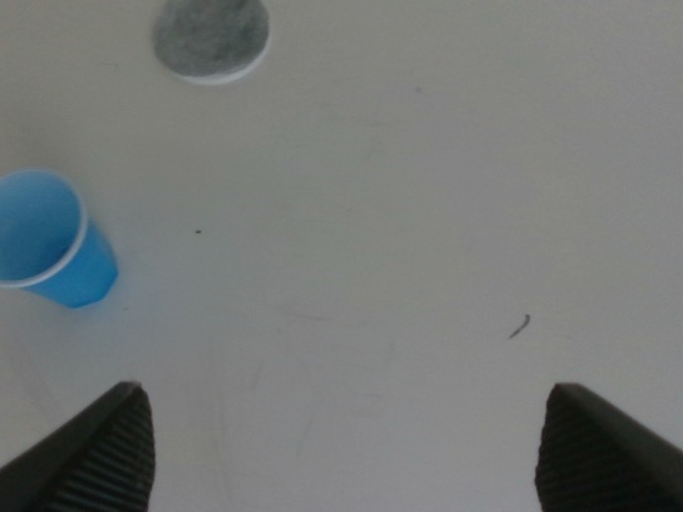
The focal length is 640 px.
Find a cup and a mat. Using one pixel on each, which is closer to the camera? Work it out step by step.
Cup: at (37, 236), depth ≈ 39.8 cm
Mat: at (211, 36), depth ≈ 48.2 cm
Depths: 39.8 < 48.2
Closer: cup
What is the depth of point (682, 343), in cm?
36.6
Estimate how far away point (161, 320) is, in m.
0.404
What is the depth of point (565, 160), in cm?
41.8
